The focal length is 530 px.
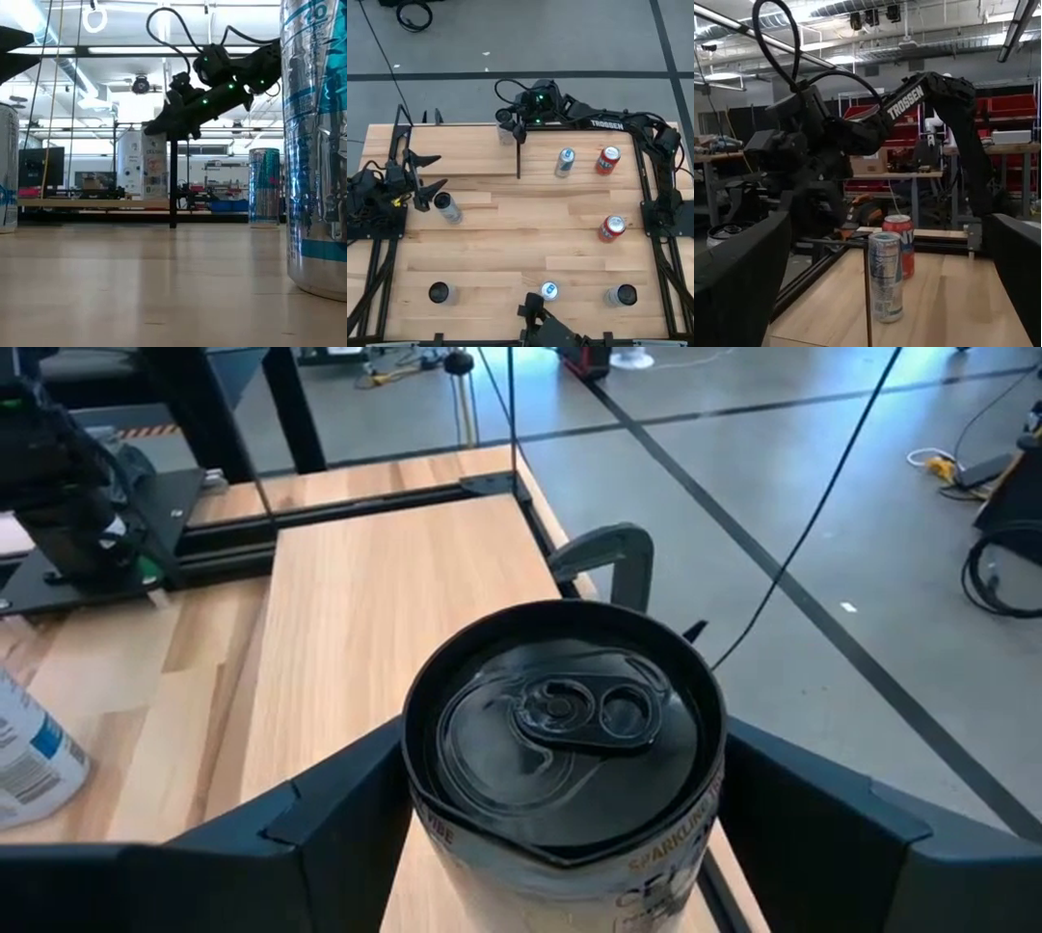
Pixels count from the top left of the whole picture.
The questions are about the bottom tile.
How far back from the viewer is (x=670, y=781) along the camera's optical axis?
0.08m

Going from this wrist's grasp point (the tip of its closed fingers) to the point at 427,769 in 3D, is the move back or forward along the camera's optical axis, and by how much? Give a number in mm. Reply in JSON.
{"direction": "back", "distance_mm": 19}

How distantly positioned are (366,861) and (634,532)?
0.37 meters

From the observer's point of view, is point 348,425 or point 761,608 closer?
point 761,608

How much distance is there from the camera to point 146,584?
42.2 cm

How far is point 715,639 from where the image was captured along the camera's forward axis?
1.57m

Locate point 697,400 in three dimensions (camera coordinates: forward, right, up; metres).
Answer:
(2.865, 0.987, 1.325)

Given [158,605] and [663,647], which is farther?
[158,605]

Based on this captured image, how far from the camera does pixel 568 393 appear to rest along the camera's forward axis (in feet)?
9.90

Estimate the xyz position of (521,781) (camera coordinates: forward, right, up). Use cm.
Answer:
(8.4, 0.1, -2.2)

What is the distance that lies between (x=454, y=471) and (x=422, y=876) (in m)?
0.46

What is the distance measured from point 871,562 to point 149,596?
205.4 centimetres

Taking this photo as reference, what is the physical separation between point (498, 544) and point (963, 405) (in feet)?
11.18

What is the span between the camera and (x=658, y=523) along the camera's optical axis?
2030 millimetres

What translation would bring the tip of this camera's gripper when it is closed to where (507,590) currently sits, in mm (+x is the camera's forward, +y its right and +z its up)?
(254, -17, 54)

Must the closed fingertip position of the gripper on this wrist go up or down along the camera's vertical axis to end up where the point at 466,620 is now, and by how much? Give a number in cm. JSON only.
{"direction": "up", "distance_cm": 3.2}

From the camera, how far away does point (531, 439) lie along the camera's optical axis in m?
2.61

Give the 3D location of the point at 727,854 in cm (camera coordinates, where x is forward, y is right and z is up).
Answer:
(25.5, 10.2, -10.3)

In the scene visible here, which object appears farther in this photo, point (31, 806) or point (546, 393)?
point (546, 393)

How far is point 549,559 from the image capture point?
401 mm

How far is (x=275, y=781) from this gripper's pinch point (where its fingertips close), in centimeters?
21.1

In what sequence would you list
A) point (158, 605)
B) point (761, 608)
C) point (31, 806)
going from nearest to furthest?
point (31, 806) < point (158, 605) < point (761, 608)

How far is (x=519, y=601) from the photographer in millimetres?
354

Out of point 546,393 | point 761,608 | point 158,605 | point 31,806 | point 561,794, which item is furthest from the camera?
point 546,393

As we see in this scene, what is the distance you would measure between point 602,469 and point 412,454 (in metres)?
0.90

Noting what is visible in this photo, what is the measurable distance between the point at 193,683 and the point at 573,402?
115.73 inches

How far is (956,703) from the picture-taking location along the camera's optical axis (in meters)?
1.36
